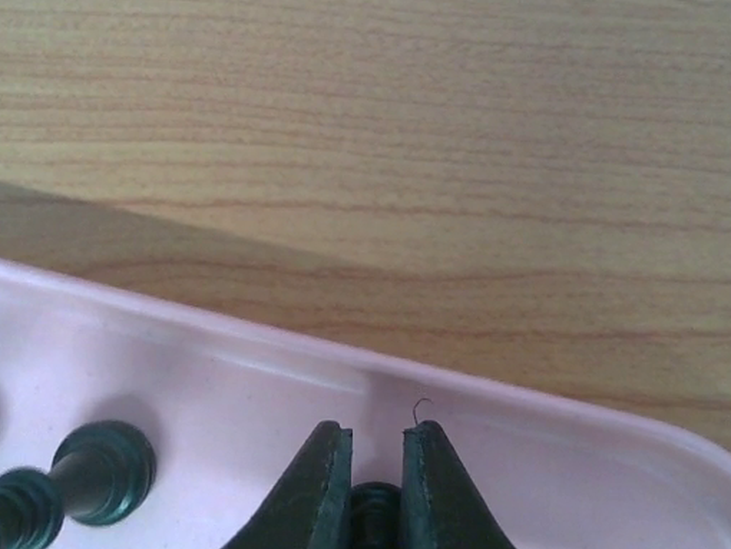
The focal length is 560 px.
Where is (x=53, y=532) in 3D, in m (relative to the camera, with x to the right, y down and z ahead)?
(-0.048, 0.040, 0.088)

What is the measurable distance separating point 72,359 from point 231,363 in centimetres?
3.4

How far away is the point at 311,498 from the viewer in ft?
0.22

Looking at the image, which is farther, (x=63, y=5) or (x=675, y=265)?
(x=63, y=5)

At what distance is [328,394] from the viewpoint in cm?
10.7

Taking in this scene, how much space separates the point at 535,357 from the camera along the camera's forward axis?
0.347 feet

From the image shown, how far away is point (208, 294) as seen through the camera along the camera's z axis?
0.12 meters

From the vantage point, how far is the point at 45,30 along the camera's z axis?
0.412 feet

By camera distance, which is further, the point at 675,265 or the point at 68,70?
the point at 68,70

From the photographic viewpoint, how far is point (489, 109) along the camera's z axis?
4.32 inches

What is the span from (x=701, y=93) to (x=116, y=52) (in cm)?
12.1

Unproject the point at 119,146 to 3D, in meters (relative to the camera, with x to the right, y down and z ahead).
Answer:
(-0.053, -0.028, 0.121)

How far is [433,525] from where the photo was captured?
0.205 feet

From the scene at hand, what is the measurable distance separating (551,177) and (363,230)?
0.124ft

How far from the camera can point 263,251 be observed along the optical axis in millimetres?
115

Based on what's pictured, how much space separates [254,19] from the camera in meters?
0.12

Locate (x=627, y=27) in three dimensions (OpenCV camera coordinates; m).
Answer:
(0.051, -0.048, 0.107)

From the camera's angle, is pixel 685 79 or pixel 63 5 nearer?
pixel 685 79

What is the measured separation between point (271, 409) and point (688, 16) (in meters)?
0.11

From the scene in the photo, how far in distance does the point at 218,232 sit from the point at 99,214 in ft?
0.09

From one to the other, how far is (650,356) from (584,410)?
2.0cm
